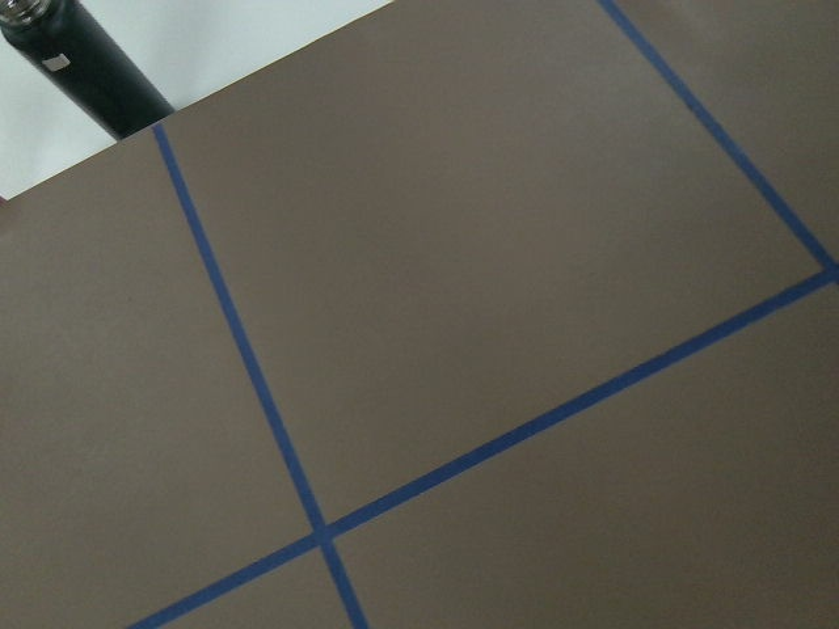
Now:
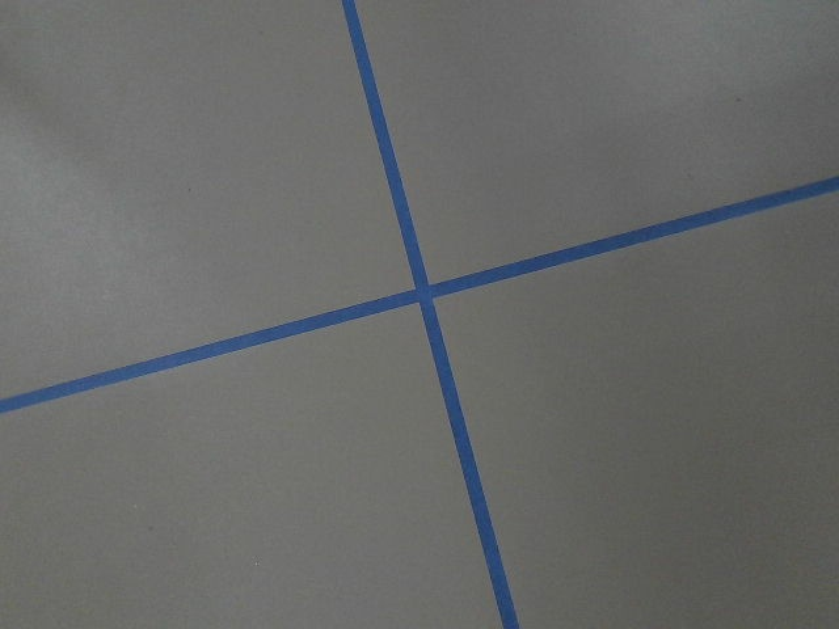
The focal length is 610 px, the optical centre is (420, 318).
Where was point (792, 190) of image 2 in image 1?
[657, 357]
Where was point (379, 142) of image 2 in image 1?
[257, 386]
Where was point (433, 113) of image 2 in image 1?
[304, 348]
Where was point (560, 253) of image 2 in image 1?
[447, 467]
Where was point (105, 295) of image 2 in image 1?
[14, 596]
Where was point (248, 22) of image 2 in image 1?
[123, 293]
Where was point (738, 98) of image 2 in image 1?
[586, 277]
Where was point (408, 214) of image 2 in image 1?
[294, 454]
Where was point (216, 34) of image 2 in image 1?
[95, 310]
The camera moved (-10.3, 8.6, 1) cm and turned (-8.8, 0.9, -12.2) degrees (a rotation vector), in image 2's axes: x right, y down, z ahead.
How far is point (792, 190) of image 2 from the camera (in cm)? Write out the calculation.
Match in image 1: (657, 357)
Lens distortion: small
With the camera's turn undone = (657, 357) rotated by (8.8, -0.9, 12.2) degrees = (642, 312)
Shift in x = 642 - 792 = -150 px
Pixels from centre = 642 - 420 = 222 px
Depth = (focal length * move right - pixels from centre * move ahead) / shift = (610 * (-10.3) - 222 * 1) / (-150) = (-6283 - 222) / (-150) = -6505 / (-150) = 43.4 cm
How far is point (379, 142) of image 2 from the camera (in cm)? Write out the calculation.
Match in image 1: (257, 386)
Lens distortion: small
With the camera's turn undone = (257, 386) rotated by (8.8, -0.9, 12.2) degrees = (246, 256)
Shift in x = 246 - 379 = -133 px
Pixels from centre = 246 - 420 = -174 px
Depth = (focal length * move right - pixels from centre * move ahead) / shift = (610 * (-10.3) - (-174) * 1) / (-133) = (-6283 - (-174)) / (-133) = -6109 / (-133) = 45.9 cm
